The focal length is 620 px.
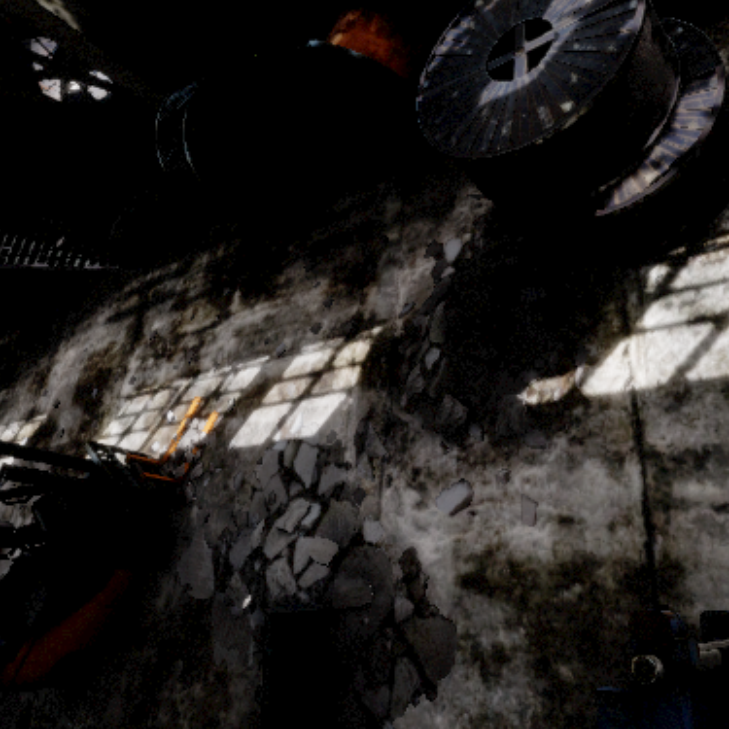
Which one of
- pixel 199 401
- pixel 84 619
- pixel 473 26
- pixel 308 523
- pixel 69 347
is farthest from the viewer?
pixel 69 347

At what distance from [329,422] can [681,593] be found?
4174 mm

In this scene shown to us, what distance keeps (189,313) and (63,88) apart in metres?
7.38

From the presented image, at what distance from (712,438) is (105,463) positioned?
7675 millimetres

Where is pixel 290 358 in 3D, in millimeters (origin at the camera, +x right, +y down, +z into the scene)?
(-951, -112, 8421)

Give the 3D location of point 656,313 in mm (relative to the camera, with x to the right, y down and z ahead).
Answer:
(2553, -448, 5209)

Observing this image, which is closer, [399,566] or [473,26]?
[473,26]

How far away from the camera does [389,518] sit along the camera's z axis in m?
6.49

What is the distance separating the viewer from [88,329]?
13.1 m

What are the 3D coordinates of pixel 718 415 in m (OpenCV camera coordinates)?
(2.74, 0.38, 4.64)

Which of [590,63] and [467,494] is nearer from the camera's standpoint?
[590,63]

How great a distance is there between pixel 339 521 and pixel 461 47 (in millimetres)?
4937

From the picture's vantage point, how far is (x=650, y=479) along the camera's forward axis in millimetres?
4859

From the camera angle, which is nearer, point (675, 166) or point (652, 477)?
point (675, 166)

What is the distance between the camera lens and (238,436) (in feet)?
28.3

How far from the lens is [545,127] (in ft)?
14.3

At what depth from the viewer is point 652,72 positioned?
4.38 m

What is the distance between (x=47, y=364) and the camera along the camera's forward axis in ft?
45.5

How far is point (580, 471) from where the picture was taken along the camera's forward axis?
5.27m

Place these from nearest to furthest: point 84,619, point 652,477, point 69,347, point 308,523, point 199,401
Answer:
point 652,477, point 308,523, point 84,619, point 199,401, point 69,347

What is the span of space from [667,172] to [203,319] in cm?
758

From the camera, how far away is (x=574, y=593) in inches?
197

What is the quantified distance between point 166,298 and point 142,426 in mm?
2384
